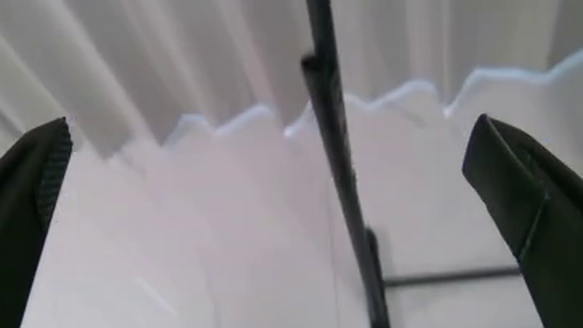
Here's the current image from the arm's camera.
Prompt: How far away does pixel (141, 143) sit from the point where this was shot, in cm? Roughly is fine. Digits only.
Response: 144

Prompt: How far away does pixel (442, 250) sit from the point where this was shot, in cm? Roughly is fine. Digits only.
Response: 114

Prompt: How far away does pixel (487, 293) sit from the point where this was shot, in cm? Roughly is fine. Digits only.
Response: 107

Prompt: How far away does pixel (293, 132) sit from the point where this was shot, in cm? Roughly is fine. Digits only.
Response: 139

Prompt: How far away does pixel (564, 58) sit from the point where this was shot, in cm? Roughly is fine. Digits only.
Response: 132

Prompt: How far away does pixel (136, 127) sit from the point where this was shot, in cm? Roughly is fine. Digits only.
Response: 137

